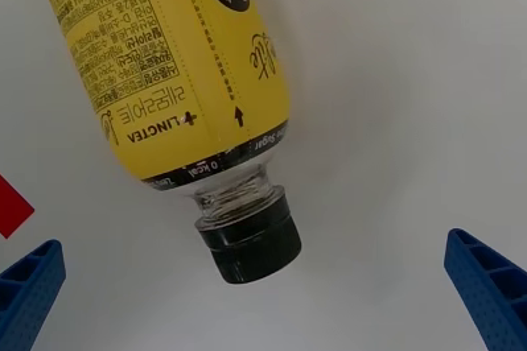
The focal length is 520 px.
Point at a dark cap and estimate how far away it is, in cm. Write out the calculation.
Pixel: (267, 240)
Opposite edges: (216, 261), (294, 222)
Size in pixels = √((294 - 216)² + (261 - 222)²) = 87 px
Physical size ≈ 2.8 cm
Depth = focal length × physical size / size in pixels = 520 × 2.8 / 87 = 16.7 cm
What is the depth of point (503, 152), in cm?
19.8
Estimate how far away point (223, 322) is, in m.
0.214
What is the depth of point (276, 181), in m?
0.208
